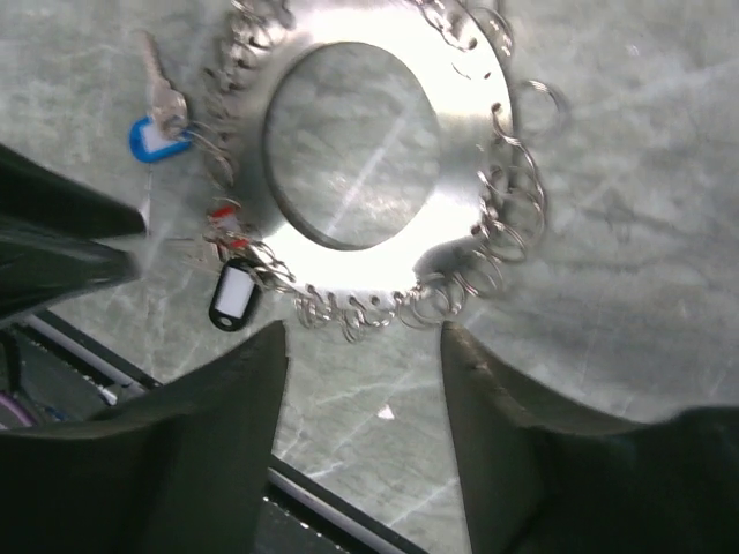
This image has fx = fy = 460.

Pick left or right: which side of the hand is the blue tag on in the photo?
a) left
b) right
a
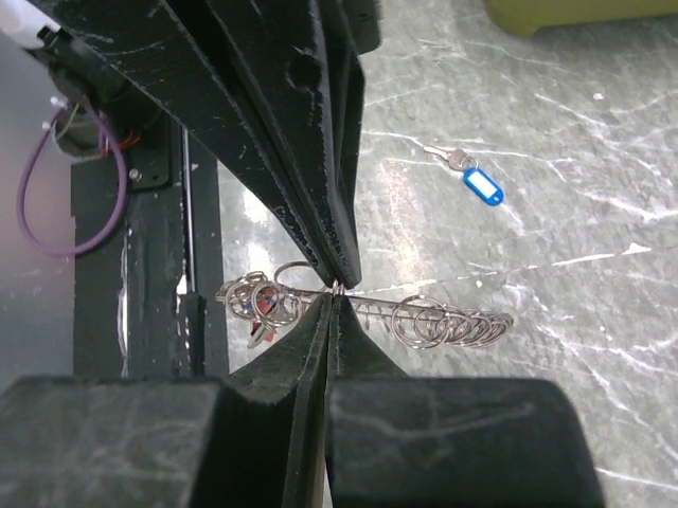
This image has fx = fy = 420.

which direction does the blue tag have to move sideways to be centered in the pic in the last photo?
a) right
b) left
b
